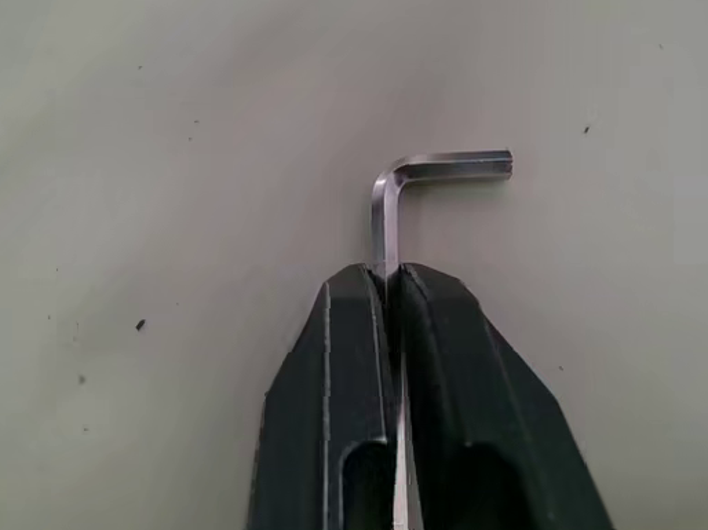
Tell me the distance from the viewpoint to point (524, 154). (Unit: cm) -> Approx. 10.9 centimeters
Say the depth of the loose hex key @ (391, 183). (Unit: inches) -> Approx. 4.1 inches
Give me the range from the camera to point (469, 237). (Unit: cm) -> Approx. 10.5 centimeters
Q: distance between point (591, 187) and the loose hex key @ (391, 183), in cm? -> Approx. 3.9 centimeters
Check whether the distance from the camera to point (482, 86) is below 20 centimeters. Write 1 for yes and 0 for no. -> 1
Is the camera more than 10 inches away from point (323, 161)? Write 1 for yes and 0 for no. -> 0
